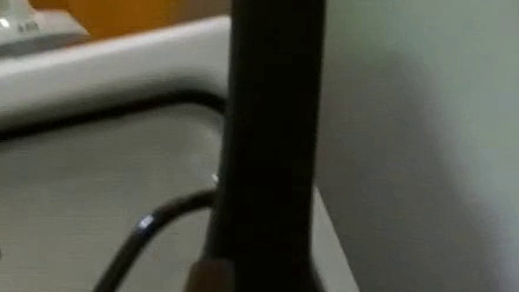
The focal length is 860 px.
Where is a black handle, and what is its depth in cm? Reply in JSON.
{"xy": [263, 205], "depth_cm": 25.7}
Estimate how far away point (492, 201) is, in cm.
39.9
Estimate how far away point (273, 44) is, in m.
0.256
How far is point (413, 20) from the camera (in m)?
0.417
